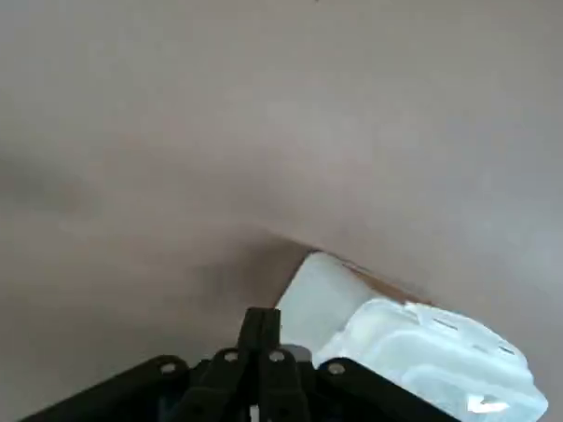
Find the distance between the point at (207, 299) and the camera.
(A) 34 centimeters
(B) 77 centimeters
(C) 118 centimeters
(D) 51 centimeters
A
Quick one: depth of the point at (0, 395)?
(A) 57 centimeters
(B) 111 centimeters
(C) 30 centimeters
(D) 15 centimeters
C
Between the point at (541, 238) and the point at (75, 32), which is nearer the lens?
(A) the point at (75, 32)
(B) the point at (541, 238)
A
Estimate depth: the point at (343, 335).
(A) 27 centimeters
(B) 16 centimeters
A
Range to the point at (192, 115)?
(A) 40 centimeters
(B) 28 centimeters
B
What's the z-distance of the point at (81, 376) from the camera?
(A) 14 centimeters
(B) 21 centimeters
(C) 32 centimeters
C
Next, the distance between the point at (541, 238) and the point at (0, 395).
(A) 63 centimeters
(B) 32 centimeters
A
